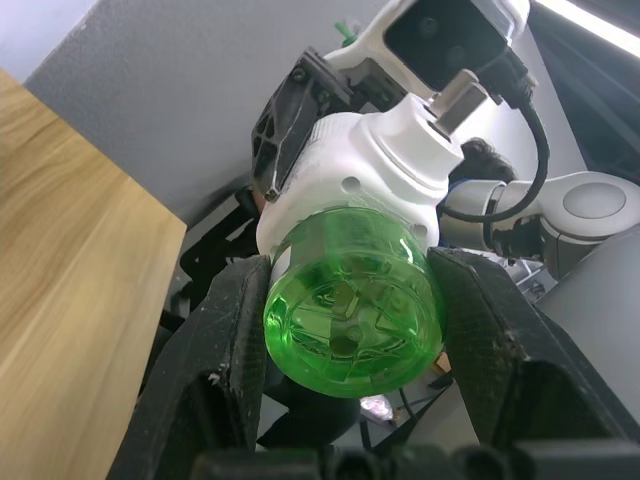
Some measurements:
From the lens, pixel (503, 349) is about 2.5 in away.
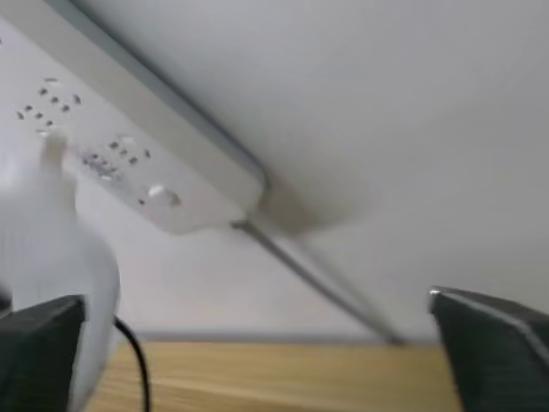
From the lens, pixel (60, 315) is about 3.4 in away.
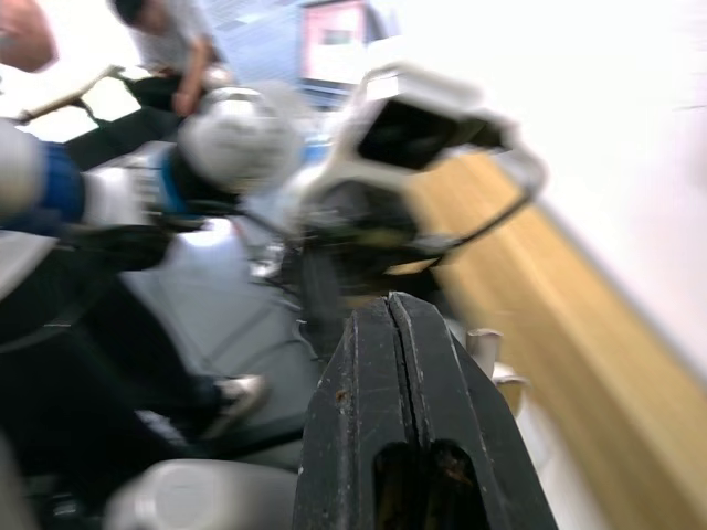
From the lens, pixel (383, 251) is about 7.7 in away.
